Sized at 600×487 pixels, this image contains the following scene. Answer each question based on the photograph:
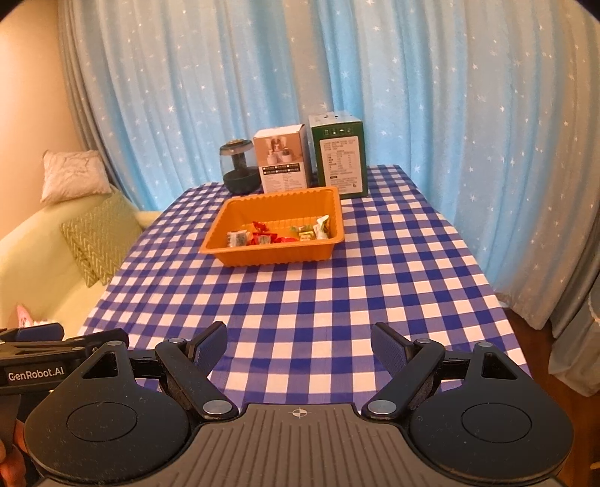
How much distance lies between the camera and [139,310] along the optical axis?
0.497 m

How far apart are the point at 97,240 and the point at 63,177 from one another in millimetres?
452

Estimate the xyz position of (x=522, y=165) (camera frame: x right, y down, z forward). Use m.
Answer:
(0.816, -0.344, 0.741)

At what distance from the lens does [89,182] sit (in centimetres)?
119.3

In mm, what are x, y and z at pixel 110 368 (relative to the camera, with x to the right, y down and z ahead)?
(-61, 35, 72)

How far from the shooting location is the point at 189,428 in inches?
1.90

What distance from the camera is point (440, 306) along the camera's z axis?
0.398 m

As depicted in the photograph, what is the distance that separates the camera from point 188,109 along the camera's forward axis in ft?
3.447

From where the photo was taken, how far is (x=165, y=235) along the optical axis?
730 millimetres

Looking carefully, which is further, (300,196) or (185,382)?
(300,196)

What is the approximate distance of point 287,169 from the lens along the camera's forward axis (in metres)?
0.776

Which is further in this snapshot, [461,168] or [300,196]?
[461,168]

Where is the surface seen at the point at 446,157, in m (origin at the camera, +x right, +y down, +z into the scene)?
(0.525, -0.362, 0.852)

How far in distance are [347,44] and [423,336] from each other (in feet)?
3.043

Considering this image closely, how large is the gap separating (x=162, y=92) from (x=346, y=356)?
4.252 ft

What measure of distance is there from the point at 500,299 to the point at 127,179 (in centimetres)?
219.4

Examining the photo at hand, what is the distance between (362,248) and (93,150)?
1.745m

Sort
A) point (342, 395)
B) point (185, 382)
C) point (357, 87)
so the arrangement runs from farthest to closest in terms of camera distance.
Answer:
point (357, 87)
point (342, 395)
point (185, 382)

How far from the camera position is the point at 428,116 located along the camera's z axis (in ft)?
2.688

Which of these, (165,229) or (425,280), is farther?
(165,229)

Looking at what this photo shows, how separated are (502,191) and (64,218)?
1992 mm

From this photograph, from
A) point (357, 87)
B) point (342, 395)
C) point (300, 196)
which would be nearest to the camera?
point (342, 395)

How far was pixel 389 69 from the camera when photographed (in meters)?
0.714
